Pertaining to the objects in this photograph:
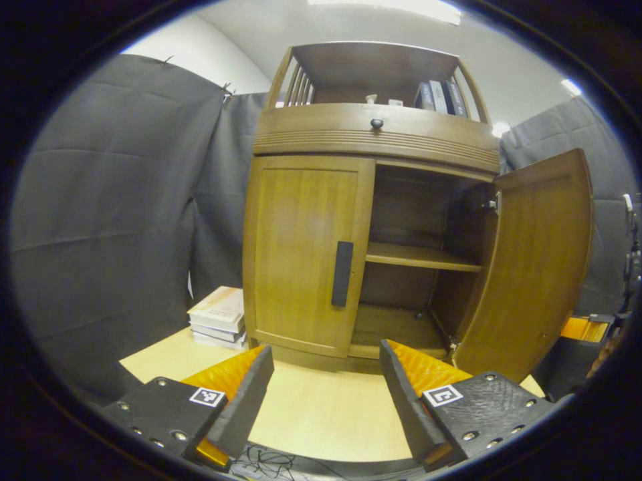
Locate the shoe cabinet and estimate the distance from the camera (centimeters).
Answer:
(366, 133), 40.8 centimeters

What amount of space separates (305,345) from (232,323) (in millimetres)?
239

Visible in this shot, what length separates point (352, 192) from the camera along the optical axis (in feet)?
1.41

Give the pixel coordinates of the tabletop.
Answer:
[326,407]

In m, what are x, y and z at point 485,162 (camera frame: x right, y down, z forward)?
(0.367, -0.204, 0.344)

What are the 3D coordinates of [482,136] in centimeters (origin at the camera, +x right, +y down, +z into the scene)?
(37.7, -28.1, 33.6)

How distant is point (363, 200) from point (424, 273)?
544 millimetres

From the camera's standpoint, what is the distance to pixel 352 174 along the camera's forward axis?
0.42 m

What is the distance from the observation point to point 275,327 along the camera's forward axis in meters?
0.51

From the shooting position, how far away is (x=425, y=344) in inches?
20.22

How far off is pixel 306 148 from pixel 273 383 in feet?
2.21

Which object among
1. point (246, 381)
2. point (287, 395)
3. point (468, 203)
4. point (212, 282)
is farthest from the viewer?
point (212, 282)

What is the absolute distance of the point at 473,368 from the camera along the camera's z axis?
0.954ft

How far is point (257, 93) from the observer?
1112mm

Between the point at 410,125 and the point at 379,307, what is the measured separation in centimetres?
73.2

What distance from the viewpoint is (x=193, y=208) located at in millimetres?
1041

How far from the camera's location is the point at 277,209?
462mm

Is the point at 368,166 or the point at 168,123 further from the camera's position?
the point at 168,123

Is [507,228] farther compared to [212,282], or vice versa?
[212,282]
